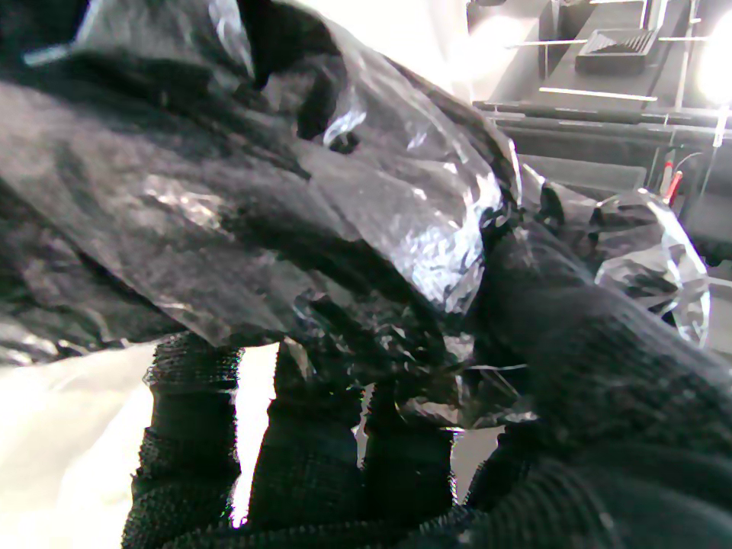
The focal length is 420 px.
I want to know how far pixel 674,80 is from pixel 630,56.
1. 0.1 m
2. 0.4 m
3. 0.3 m
Answer: 2.
Is pixel 104,495 further away from the camera than pixel 597,98?
1. No
2. Yes
Answer: 1.
Which is the more faraway one, pixel 595,97 or pixel 455,36?
1. pixel 455,36
2. pixel 595,97
Answer: 2.
Need depth of pixel 556,112 from the camera.
1. 3.3 m
2. 1.9 m
Answer: 1.
Estimate depth: pixel 674,80.
1. 11.6 m
2. 3.1 m
3. 7.5 m
4. 4.8 m
Answer: 2.
what's the real distance pixel 556,112 to pixel 104,495
1. 2.6 m
2. 3.7 m
Answer: 2.
